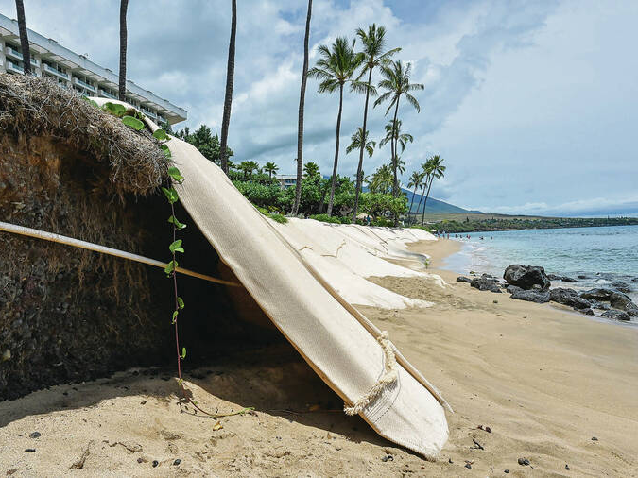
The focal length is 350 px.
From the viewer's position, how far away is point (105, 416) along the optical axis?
2.00m

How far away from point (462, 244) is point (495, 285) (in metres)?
31.9

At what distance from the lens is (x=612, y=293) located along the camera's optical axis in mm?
10356

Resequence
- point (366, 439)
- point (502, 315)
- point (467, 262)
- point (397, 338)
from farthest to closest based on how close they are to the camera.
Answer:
point (467, 262) > point (502, 315) > point (397, 338) > point (366, 439)

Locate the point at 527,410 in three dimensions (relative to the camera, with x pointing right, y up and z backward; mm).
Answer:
(1948, -1599, -3254)

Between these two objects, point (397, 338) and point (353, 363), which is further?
point (397, 338)

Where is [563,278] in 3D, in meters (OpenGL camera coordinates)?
(10.68, -1.71, -15.24)

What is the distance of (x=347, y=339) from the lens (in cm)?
266

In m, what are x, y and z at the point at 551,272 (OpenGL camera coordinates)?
(11.92, -1.72, -17.89)

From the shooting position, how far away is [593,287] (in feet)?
43.9

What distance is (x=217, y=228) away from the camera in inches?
105

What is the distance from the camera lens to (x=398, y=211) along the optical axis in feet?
148

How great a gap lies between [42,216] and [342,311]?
227 centimetres

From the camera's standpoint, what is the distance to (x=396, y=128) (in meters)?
44.0

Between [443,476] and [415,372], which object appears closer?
[443,476]

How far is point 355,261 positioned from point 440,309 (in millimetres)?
3422

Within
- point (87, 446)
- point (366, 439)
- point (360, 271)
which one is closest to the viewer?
point (87, 446)

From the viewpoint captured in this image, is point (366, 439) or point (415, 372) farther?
point (415, 372)

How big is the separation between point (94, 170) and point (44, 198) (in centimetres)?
39

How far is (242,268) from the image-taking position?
2584 millimetres

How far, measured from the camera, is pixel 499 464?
7.72ft

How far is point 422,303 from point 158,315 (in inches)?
218

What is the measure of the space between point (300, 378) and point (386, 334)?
886mm
